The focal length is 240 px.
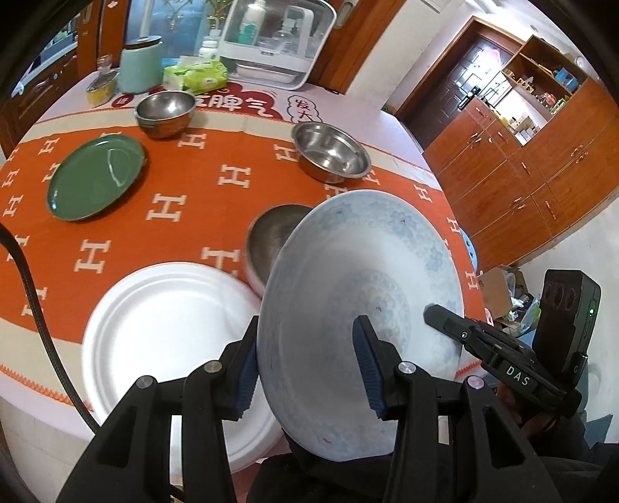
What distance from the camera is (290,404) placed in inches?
4.15

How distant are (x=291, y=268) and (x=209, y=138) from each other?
356 mm

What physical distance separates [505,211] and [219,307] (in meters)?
1.93

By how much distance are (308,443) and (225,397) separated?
0.06 m

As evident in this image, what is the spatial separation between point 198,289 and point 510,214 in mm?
1937

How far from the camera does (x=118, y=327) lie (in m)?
0.18

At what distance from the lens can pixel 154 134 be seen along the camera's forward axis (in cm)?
28.4

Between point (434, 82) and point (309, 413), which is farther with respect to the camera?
point (434, 82)

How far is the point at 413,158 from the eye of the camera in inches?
23.91

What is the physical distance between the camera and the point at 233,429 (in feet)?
0.59

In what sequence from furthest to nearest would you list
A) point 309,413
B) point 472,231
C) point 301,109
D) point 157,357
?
point 472,231
point 301,109
point 157,357
point 309,413

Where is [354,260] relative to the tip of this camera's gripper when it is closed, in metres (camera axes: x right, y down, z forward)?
(0.030, -0.036, 0.022)

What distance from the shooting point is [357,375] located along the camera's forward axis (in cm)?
14.0

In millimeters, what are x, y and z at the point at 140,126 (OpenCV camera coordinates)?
(-270, -219, 264)

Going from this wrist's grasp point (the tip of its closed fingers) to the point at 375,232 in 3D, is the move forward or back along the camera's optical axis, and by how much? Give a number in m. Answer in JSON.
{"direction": "forward", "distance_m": 0.028}

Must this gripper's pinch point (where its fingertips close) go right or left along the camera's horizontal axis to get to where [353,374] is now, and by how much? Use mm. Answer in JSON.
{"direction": "right", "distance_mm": 30}

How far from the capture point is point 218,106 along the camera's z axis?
398 millimetres

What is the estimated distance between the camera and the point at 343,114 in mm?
571

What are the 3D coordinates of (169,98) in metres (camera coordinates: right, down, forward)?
(-0.247, -0.293, 0.296)

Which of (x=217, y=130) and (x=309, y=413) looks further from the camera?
(x=217, y=130)

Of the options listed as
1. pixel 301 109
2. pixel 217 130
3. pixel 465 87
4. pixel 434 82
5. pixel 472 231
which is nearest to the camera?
pixel 217 130

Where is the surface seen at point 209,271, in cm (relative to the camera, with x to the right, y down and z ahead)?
(-10.5, 1.0, 24.0)

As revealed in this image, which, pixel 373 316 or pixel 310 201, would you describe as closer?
pixel 373 316

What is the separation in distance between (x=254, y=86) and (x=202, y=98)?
162 mm

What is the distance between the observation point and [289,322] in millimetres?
124

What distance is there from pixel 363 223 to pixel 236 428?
214 mm

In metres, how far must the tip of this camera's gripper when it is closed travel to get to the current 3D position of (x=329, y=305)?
0.02
